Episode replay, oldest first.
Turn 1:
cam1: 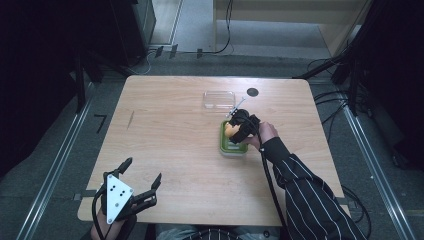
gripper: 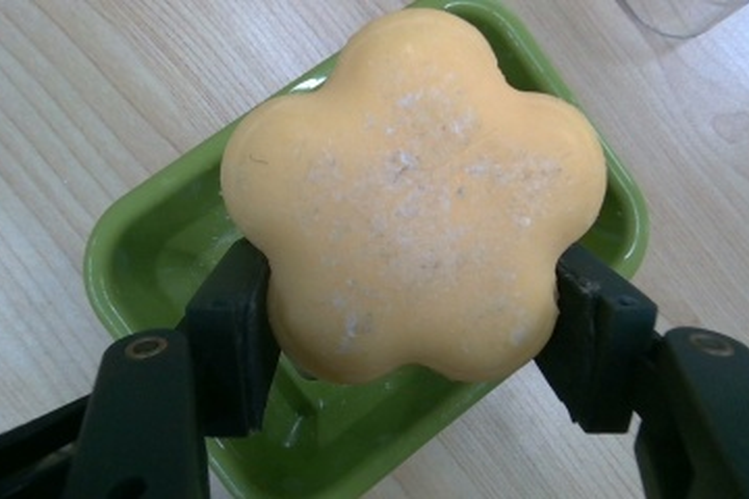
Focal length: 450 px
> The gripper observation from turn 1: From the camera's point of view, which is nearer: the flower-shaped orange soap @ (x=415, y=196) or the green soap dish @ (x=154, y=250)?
The flower-shaped orange soap sits closer.
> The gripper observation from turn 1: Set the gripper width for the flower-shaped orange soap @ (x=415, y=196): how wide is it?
Around 6 cm, I'd say.
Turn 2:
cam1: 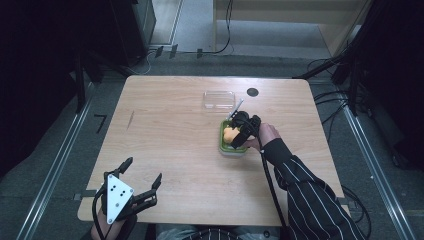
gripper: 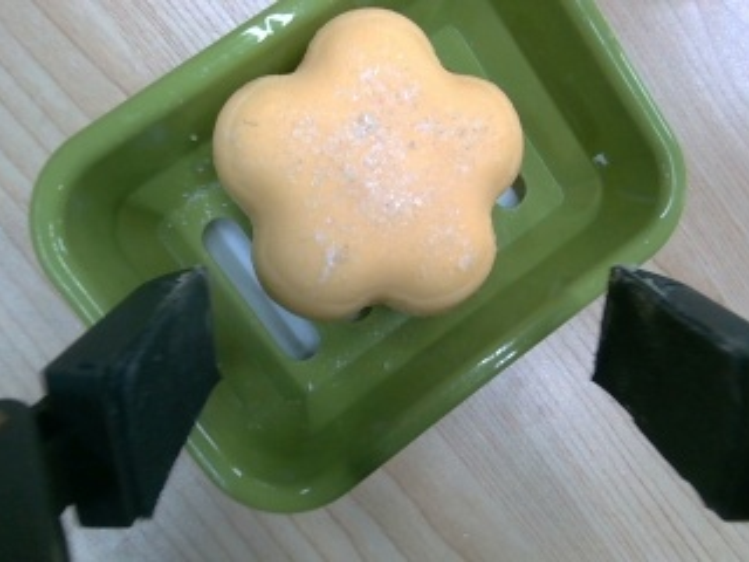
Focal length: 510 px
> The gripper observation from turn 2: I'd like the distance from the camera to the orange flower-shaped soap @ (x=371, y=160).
It's about 8 cm away.
